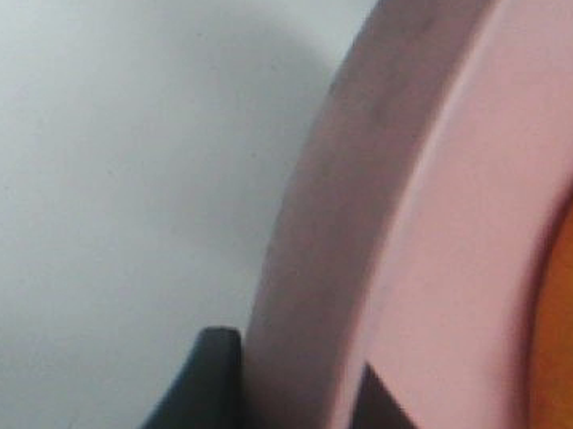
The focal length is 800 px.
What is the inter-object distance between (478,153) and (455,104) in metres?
0.052

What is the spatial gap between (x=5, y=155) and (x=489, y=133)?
0.164 metres

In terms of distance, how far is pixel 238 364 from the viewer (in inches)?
4.08

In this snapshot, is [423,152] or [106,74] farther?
[106,74]

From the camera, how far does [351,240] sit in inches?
3.14

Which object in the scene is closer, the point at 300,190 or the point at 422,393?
the point at 300,190

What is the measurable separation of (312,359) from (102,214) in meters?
0.197

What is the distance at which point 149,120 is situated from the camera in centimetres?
27.0

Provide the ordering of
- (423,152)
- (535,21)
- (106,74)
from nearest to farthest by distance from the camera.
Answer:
(423,152), (535,21), (106,74)

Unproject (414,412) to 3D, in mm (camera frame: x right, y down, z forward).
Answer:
(20, 32, 130)

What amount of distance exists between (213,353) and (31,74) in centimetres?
16.0

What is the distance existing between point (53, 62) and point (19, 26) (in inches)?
0.58

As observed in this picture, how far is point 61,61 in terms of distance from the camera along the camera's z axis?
0.803 feet

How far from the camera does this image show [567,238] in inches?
5.78

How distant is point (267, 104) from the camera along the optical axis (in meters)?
0.302

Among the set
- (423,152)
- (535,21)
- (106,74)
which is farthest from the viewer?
(106,74)

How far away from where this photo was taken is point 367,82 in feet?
0.290

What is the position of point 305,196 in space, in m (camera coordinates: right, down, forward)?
(0.002, -0.002, 0.090)

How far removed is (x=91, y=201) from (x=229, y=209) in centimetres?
5.8

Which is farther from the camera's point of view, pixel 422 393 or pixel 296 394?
pixel 422 393

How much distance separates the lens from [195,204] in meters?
0.293

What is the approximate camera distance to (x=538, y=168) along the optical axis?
13.9 cm

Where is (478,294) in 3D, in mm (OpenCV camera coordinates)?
(32, 13, 137)
